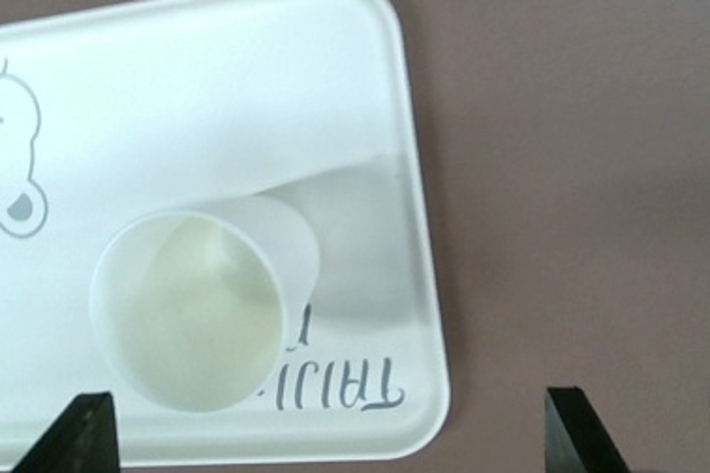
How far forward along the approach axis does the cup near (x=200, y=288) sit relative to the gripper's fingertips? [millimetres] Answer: Close to 164 mm.
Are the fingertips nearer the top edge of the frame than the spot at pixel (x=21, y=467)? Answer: Yes.
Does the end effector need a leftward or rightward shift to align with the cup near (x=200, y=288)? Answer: The answer is left.
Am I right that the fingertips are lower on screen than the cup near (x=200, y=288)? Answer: Yes.
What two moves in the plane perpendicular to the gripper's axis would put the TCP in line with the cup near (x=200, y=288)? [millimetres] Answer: In gripper coordinates, pointing the fingers straight at the cup near (x=200, y=288) calls for a shift of 69 mm left and 28 mm down.
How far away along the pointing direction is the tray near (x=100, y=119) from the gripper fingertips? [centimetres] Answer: Something like 19.6 cm.
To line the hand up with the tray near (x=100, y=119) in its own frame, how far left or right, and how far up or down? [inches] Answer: The gripper should go 4.8 in left and 1.8 in up.
